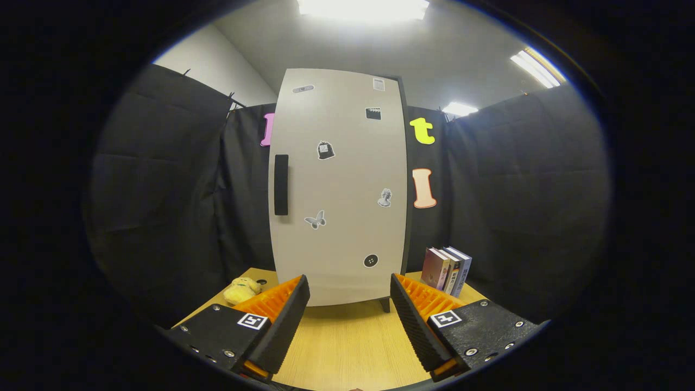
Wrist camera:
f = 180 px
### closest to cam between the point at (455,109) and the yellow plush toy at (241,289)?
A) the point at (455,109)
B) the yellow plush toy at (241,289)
B

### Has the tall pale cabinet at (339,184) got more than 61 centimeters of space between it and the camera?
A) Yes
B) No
B

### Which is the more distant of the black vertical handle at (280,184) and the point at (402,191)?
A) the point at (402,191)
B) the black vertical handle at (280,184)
A

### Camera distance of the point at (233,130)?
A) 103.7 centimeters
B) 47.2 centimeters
A

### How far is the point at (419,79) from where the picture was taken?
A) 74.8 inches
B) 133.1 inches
A

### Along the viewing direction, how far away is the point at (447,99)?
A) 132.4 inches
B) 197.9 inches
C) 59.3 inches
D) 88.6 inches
D

